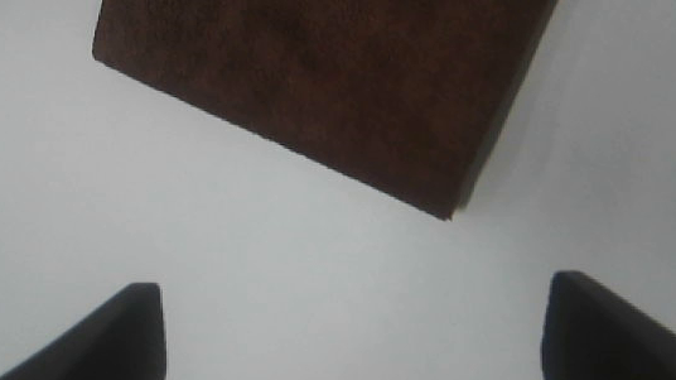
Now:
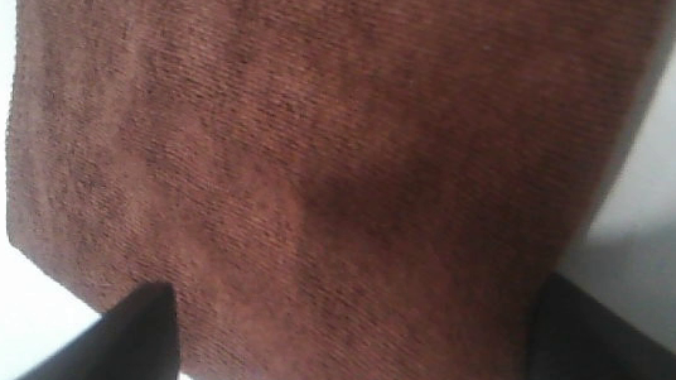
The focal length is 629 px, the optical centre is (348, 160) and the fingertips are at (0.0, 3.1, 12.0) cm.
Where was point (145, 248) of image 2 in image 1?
[236, 39]
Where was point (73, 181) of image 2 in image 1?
out of view
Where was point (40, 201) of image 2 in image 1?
[137, 12]
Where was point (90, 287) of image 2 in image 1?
[178, 74]
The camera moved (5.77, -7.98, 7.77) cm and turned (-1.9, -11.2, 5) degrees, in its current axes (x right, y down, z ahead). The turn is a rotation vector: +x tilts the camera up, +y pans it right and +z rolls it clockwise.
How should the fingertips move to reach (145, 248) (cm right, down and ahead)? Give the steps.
Same point in image 1: (236, 39)
Lens distortion: small
Without the rotation = (236, 39) rotated by (1.9, 11.2, -5) degrees = (349, 24)
Parallax in y = 24 − 248 = -224 px
Pixels from centre = 24 − 160 = -136 px
Depth = (focal length × move down − pixels from centre × move ahead) / parallax = (629 × (-7.98) − (-136) × 7.77) / (-224) = (-5019.42 − (-1056.72)) / (-224) = -3962.7 / (-224) = 17.7 cm
Right of the camera = (x − centre x) × depth / focal length = (145 − 348) × 17.7 / 629 = -5.7 cm
Down from the camera = (y − centre y) × depth / focal length = (248 − 160) × 17.7 / 629 = 2.5 cm
Offset = (right, down, depth) − fingertips = (-5.7, 2.5, 17.7) − (0.0, 3.1, 12.0) = (-5.7, -0.6, 5.7) cm
Between the fingers? no
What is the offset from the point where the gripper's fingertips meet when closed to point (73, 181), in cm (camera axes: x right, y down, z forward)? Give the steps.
Same point in image 1: out of view, so can't triangulate
Depth ≈ 19.4 cm
Right of the camera = (x − centre x) × depth / focal length = (73 − 348) × 19.4 / 629 = -8.5 cm
Down from the camera = (y − centre y) × depth / focal length = (181 − 160) × 19.4 / 629 = 0.6 cm
Offset = (right, down, depth) − fingertips = (-8.5, 0.6, 19.4) − (0.0, 3.1, 12.0) = (-8.5, -2.5, 7.4) cm
Between the fingers? no
